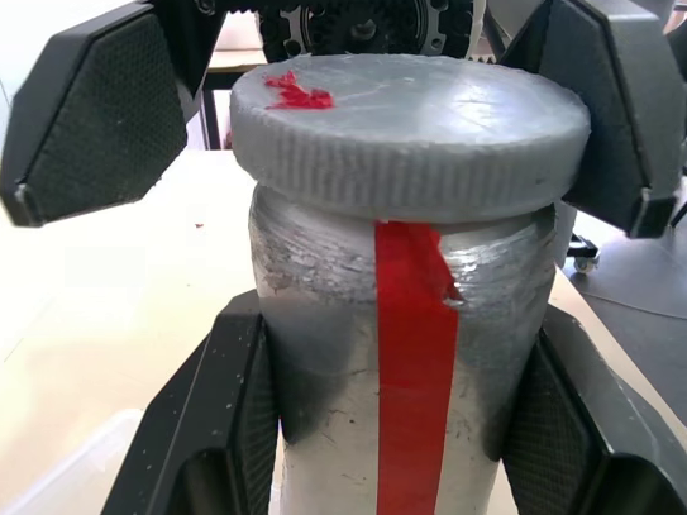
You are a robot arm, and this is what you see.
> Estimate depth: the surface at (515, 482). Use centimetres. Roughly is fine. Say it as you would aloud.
Eight centimetres
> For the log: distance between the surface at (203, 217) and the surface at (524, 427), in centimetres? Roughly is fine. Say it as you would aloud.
Forty-seven centimetres
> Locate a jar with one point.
(385, 405)
